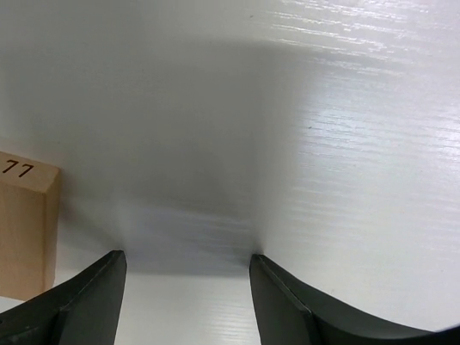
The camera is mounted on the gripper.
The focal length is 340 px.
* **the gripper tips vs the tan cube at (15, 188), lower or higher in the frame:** lower
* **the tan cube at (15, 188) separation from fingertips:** 2.9 in
